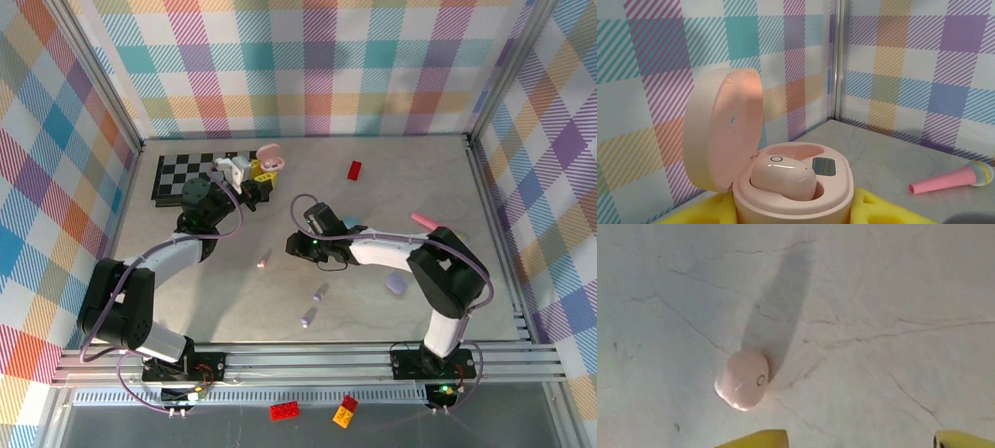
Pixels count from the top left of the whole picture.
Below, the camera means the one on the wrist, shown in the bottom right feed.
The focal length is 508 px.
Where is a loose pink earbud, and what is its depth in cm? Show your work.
Pixel: (744, 379)
Endpoints: (730, 404), (760, 352)
Size in pixels = √((760 - 730)² + (404 - 352)²) = 60 px
Real size ≈ 2.0 cm
Depth = focal length × real size / size in pixels = 508 × 2.0 / 60 = 16.9 cm
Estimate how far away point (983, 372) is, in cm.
12.8
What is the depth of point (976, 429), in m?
0.13
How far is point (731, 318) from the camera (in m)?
0.19
